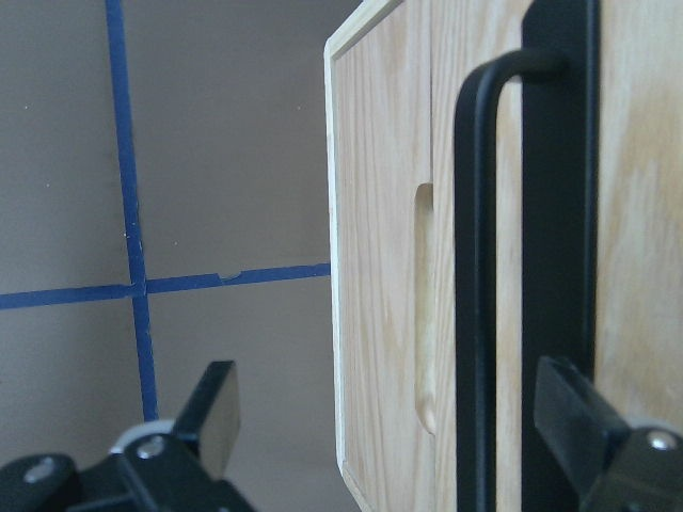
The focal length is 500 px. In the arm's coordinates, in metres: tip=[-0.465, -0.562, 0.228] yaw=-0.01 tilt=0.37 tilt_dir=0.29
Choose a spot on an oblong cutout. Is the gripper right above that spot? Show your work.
Oblong cutout: pixel (424, 309)
Where the gripper would land: (269, 281)
Gap right in the image ≈ 0.054 m
Gap up in the image ≈ 0.002 m
Image right, in the arm's axes = (cos(yaw), sin(yaw)) = (cos(-0.01), sin(-0.01)) = (1.000, -0.010)
Image up, in the arm's axes = (-sin(yaw), cos(yaw)) = (0.010, 1.000)
Move = gap right × image right + gap up × image up = 0.054 × (1.000, -0.010) + 0.002 × (0.010, 1.000) = (0.054, 0.001) m
New position = tip + move = (-0.465, -0.562) + (0.054, 0.001) = (-0.411, -0.561) m
Distance to move = √(0.054² + 0.001²) = 0.054 m
Lined up (within 0.02 m)? 0.054 ≥ 0.02, so no
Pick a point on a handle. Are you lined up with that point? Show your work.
Handle: pixel (475, 320)
Where the gripper would land: (269, 281)
Gap right in the image ≈ 0.016 m
Gap up in the image ≈ 0.022 m, after correcting for the viewing angle (in raw pixels, the point is below the landing spot)
Image right, in the arm's axes = (cos(yaw), sin(yaw)) = (cos(-0.01), sin(-0.01)) = (1.000, -0.010)
Image up, in the arm's axes = (-sin(yaw), cos(yaw)) = (0.010, 1.000)
Move = gap right × image right + gap up × image up = 0.016 × (1.000, -0.010) + 0.022 × (0.010, 1.000) = (0.016, 0.022) m
New position = tip + move = (-0.465, -0.562) + (0.016, 0.022) = (-0.449, -0.540) m
Distance to move = √(0.016² + 0.022²) = 0.027 m
Lined up (within 0.02 m)? 0.027 ≥ 0.02, so no
